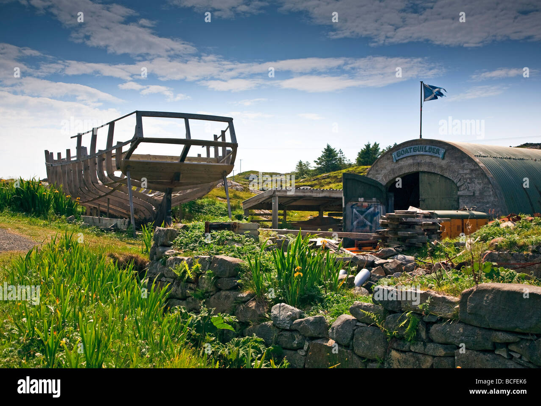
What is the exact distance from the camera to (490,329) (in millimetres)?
4516

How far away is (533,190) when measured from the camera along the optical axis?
1676cm

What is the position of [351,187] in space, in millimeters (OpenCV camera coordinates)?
(2973, -581, 16381)

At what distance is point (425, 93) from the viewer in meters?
19.1

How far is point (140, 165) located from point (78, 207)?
183 inches

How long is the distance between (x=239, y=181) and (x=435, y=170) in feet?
185

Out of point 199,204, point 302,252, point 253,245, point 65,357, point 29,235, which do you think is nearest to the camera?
point 65,357

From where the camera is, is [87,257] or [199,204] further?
[199,204]

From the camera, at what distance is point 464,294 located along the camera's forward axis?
15.3ft

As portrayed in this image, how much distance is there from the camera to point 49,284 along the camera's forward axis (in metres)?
6.44

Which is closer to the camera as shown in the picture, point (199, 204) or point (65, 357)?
point (65, 357)

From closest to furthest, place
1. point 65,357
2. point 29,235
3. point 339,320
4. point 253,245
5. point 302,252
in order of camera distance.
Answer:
point 65,357
point 339,320
point 302,252
point 253,245
point 29,235

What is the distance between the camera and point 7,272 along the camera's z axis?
706 centimetres

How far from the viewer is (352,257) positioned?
8.78 meters

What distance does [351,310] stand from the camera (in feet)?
18.7

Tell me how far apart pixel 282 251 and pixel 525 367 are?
11.6 ft

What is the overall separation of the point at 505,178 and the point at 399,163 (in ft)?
13.1

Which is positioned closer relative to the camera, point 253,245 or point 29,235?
point 253,245

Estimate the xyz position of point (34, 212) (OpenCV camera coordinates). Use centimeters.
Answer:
(-730, 29, 1390)

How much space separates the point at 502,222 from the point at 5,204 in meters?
14.2

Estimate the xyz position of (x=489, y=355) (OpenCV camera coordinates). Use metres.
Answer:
(2.21, 1.53, 4.52)

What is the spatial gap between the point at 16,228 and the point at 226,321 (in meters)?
7.43

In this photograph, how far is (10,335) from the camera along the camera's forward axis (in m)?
4.90
